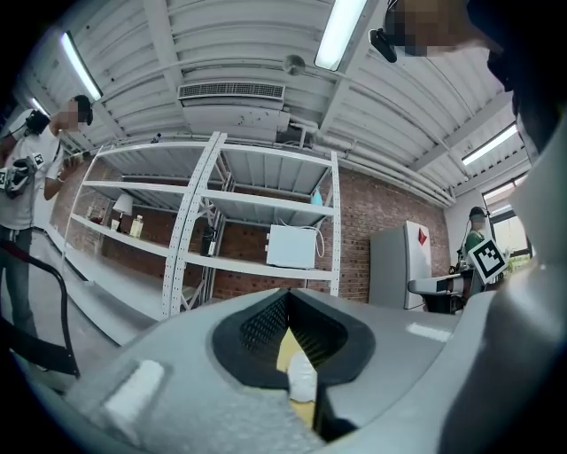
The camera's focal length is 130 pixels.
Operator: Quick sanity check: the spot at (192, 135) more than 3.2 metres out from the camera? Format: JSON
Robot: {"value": false}
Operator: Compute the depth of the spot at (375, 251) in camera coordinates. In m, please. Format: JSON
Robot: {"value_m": 1.39}
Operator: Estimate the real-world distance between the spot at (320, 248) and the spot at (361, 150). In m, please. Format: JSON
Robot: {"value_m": 1.35}
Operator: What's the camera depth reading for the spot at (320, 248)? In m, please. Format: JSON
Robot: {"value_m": 1.47}
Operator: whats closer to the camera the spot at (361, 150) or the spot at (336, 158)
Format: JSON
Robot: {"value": "spot at (336, 158)"}
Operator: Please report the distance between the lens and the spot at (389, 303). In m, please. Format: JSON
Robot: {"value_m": 1.03}
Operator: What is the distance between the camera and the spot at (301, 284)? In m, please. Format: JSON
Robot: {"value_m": 1.33}
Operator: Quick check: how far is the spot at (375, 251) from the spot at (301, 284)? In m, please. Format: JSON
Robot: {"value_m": 0.95}
